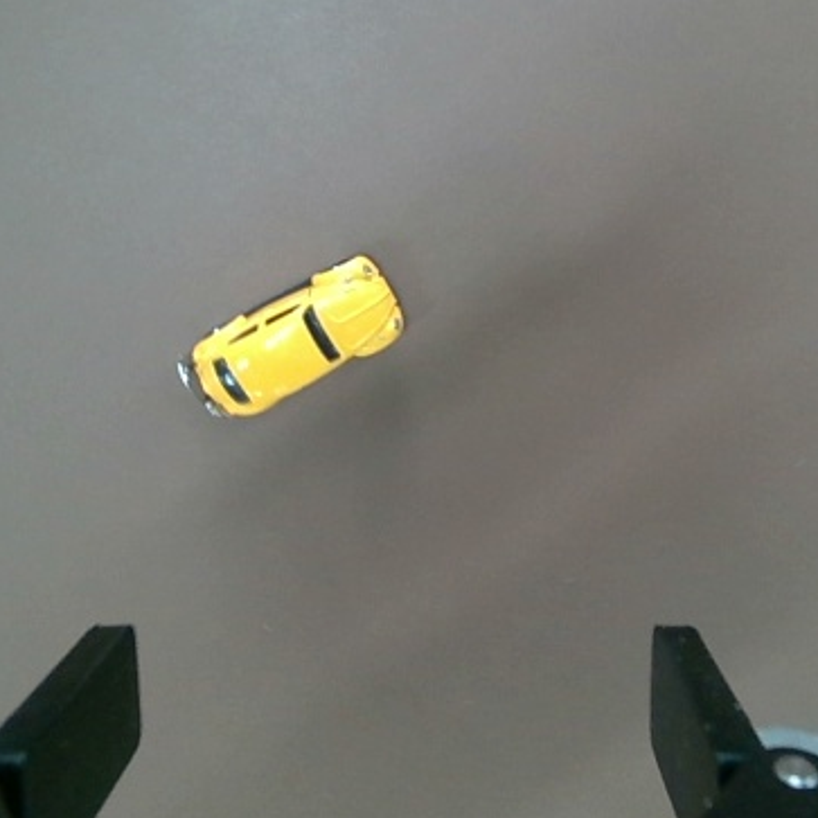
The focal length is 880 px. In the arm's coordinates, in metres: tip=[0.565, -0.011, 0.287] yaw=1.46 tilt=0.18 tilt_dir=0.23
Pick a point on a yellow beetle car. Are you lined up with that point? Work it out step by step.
Yellow beetle car: pixel (339, 316)
Spot straight below the gripper: (397, 295)
Offset right in the image ~ -0.028 m
Offset up in the image ~ -0.007 m
Image right, in the arm's axes = (cos(yaw), sin(yaw)) = (cos(1.46), sin(1.46)) = (0.111, 0.994)
Image up, in the arm's axes = (-sin(yaw), cos(yaw)) = (-0.994, 0.111)
Move = offset right * image right + offset up * image up = -0.028 * (0.111, 0.994) + (-0.007) * (-0.994, 0.111) = (0.004, -0.029) m
Target = tip + move = (0.565, -0.011) + (0.004, -0.029) = (0.569, -0.040) m
Distance to move = sqrt(0.004**2 + (-0.029)**2) = 0.029 m
Lined up (within 0.02 m)? 0.029 >= 0.02, so no
